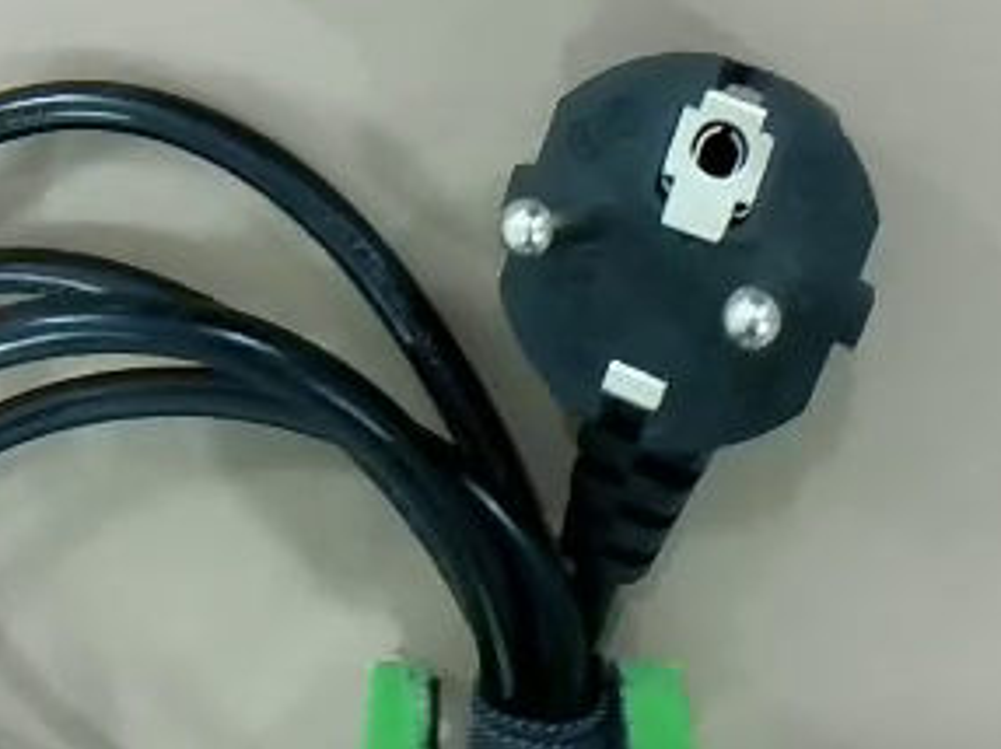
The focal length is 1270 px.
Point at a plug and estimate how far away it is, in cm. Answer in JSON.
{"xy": [691, 218], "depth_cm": 10.9}
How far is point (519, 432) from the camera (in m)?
0.152
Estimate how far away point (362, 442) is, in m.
0.143
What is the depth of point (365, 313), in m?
0.149
